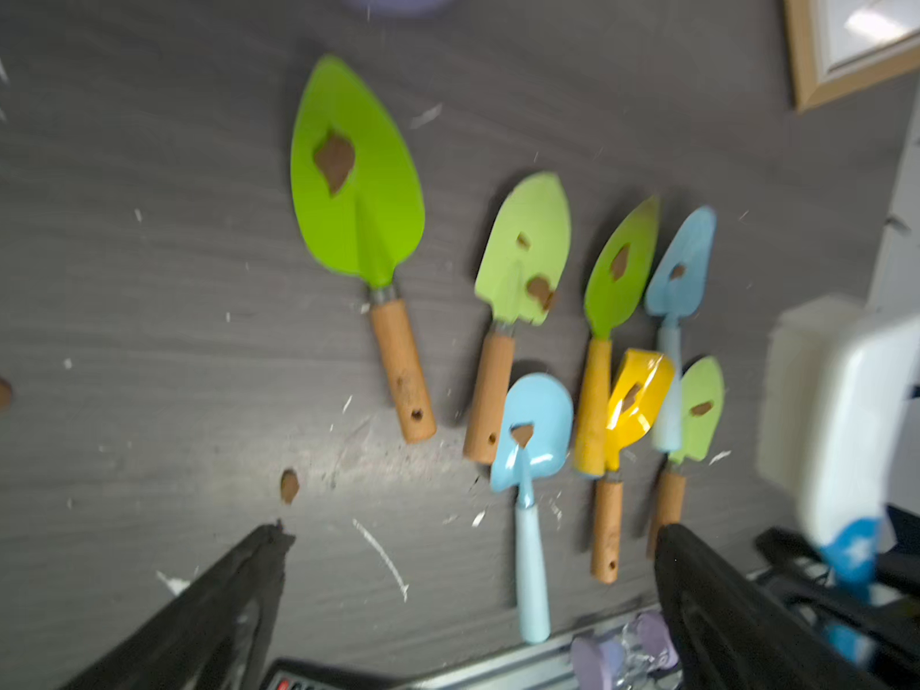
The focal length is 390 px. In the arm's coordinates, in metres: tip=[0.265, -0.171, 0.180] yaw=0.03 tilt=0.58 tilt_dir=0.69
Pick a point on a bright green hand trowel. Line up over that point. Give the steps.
Bright green hand trowel: pixel (354, 176)
Going straight down, the gripper lands at: (342, 390)
Error right in the image ≈ 0.009 m
Error up in the image ≈ 0.117 m
Image right, in the arm's axes = (cos(yaw), sin(yaw)) = (cos(0.03), sin(0.03)) = (1.000, 0.030)
Image up, in the arm's axes = (-sin(yaw), cos(yaw)) = (-0.030, 1.000)
Move = error right * image right + error up * image up = 0.009 * (1.000, 0.030) + 0.117 * (-0.030, 1.000) = (0.005, 0.117) m
New position = tip + move = (0.265, -0.171) + (0.005, 0.117) = (0.270, -0.054) m
Length of the move = sqrt(0.005^2 + 0.117^2) = 0.117 m
Lined up to begin with (within 0.02 m)? 0.117 >= 0.02, so no
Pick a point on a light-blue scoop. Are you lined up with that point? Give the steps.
Light-blue scoop: pixel (538, 401)
Going straight down, the gripper lands at: (342, 390)
Error right in the image ≈ 0.141 m
Error up in the image ≈ -0.023 m
Image right, in the arm's axes = (cos(yaw), sin(yaw)) = (cos(0.03), sin(0.03)) = (1.000, 0.030)
Image up, in the arm's axes = (-sin(yaw), cos(yaw)) = (-0.030, 1.000)
Move = error right * image right + error up * image up = 0.141 * (1.000, 0.030) + (-0.023) * (-0.030, 1.000) = (0.142, -0.019) m
New position = tip + move = (0.265, -0.171) + (0.142, -0.019) = (0.407, -0.190) m
Length of the move = sqrt(0.142^2 + (-0.019)^2) = 0.143 m
Lined up (within 0.02 m)? 0.143 >= 0.02, so no
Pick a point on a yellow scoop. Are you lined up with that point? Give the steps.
Yellow scoop: pixel (645, 377)
Going straight down, the gripper lands at: (342, 390)
Error right in the image ≈ 0.251 m
Error up in the image ≈ -0.017 m (measured in the arm's xy plane; from this camera angle, the point appears above the landing spot)
Image right, in the arm's axes = (cos(yaw), sin(yaw)) = (cos(0.03), sin(0.03)) = (1.000, 0.030)
Image up, in the arm's axes = (-sin(yaw), cos(yaw)) = (-0.030, 1.000)
Move = error right * image right + error up * image up = 0.251 * (1.000, 0.030) + (-0.017) * (-0.030, 1.000) = (0.252, -0.009) m
New position = tip + move = (0.265, -0.171) + (0.252, -0.009) = (0.517, -0.180) m
Length of the move = sqrt(0.252^2 + (-0.009)^2) = 0.252 m
Lined up (within 0.02 m)? 0.252 >= 0.02, so no
